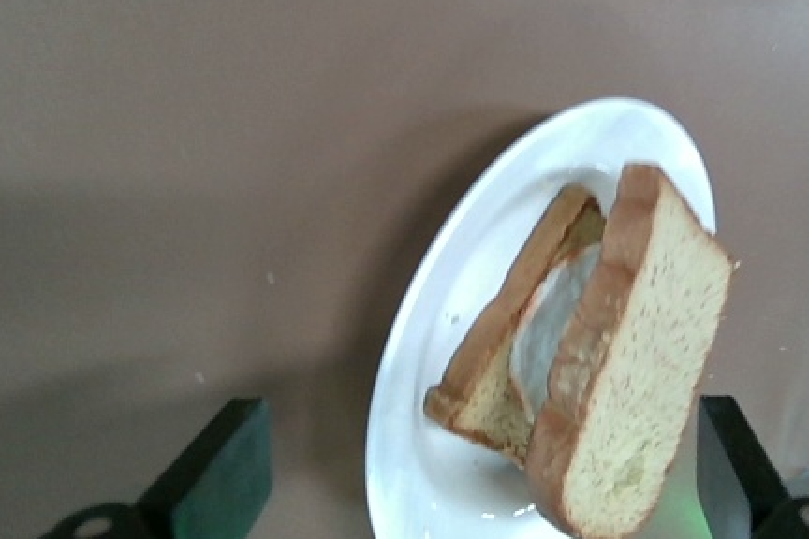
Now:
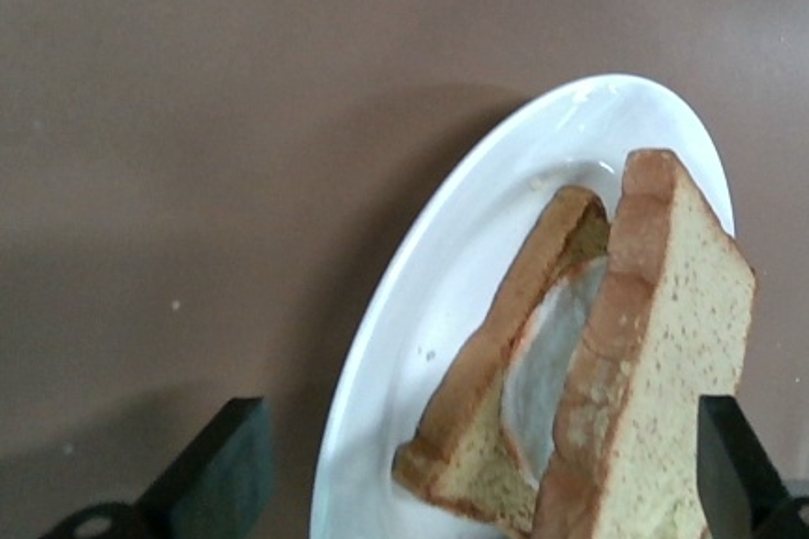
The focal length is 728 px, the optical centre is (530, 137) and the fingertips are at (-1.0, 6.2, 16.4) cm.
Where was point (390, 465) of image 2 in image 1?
[422, 402]
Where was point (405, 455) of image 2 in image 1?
[434, 395]
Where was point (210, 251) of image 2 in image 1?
[294, 238]
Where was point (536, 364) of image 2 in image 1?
[538, 328]
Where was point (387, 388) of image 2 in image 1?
[422, 344]
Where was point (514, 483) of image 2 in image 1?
[518, 421]
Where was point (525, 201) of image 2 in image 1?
[534, 198]
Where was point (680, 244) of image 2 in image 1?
[660, 240]
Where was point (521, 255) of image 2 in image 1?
[529, 241]
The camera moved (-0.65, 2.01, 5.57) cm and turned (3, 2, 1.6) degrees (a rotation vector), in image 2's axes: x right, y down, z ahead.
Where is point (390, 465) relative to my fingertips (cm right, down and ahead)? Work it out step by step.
In image 1: (422, 402)
Lens distortion: small
Corrected for the turn = (422, 402) rotated by (-3, -2, -1.6) degrees = (402, 451)
Shift in y = 451 - 465 = -14 px
Pixels from centre = 451 - 137 = 314 px
Depth = (focal length * move down - pixels from centre * move ahead) / shift = (728 * 2.01 - 314 * 5.57) / (-14) = (1463.28 - 1748.98) / (-14) = -285.7 / (-14) = 20.4 cm
Right of the camera = (x - centre x) * depth / focal length = (390 - 530) * 20.4 / 728 = -3.9 cm
Down from the camera = (y - centre y) * depth / focal length = (465 - 137) * 20.4 / 728 = 9.2 cm
From the fingertips = (right, down, depth) - fingertips = (-3.9, 9.2, 20.4) - (-1.0, 6.2, 16.4) = (-2.9, 3.0, 4.0) cm
Would the fingertips close on that exact spot? no
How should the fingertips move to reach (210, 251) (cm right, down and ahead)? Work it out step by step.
In image 1: (294, 238)
Lens distortion: small
Corrected for the turn = (294, 238) rotated by (-3, -2, -1.6) degrees = (267, 286)
Shift in x = 267 - 210 = 57 px
Pixels from centre = 267 - 530 = -263 px
Depth = (focal length * move right - pixels from centre * move ahead) / shift = (728 * (-0.65) - (-263) * 5.57) / 57 = (-473.2 - (-1464.91)) / 57 = 991.71 / 57 = 17.4 cm
Right of the camera = (x - centre x) * depth / focal length = (210 - 530) * 17.4 / 728 = -7.6 cm
Down from the camera = (y - centre y) * depth / focal length = (251 - 137) * 17.4 / 728 = 2.7 cm
From the fingertips = (right, down, depth) - fingertips = (-7.6, 2.7, 17.4) - (-1.0, 6.2, 16.4) = (-6.6, -3.5, 1.0) cm
Would the fingertips close on that exact spot? no
